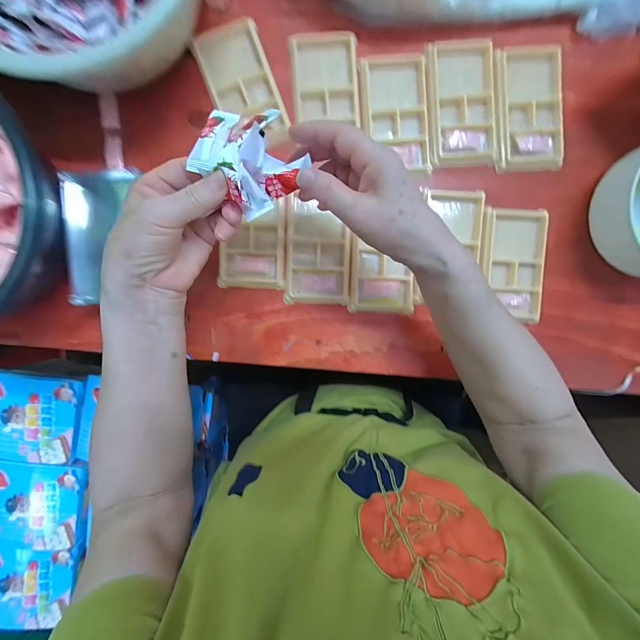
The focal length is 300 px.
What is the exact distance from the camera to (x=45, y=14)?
285 millimetres

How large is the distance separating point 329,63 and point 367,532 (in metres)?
0.475

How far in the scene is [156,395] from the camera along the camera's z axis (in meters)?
0.263

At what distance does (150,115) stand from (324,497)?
45.7 centimetres

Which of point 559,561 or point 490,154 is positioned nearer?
point 559,561

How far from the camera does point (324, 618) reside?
164mm

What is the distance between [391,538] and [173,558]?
0.188 m

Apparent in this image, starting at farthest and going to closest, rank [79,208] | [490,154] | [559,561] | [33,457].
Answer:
[33,457] > [490,154] > [79,208] > [559,561]

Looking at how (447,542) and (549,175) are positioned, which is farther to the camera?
(549,175)

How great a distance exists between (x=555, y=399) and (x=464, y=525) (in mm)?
144

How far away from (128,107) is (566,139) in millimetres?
525

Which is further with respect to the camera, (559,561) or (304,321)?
(304,321)

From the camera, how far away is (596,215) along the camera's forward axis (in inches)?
14.23

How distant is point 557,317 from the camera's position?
382 mm

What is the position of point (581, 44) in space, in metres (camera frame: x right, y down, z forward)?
(0.315, -0.332, 0.356)

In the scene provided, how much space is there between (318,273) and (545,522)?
29.6 centimetres

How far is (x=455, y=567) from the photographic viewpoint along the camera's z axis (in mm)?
182

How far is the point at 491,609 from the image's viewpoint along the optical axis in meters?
0.163

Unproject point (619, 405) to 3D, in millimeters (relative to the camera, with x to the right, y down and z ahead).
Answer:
(545, 155, 536)

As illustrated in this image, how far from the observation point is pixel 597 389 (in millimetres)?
398

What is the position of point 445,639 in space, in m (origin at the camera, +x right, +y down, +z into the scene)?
(0.064, 0.162, 0.150)

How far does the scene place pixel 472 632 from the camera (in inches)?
6.09

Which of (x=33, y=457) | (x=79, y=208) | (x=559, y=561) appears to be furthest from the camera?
(x=33, y=457)
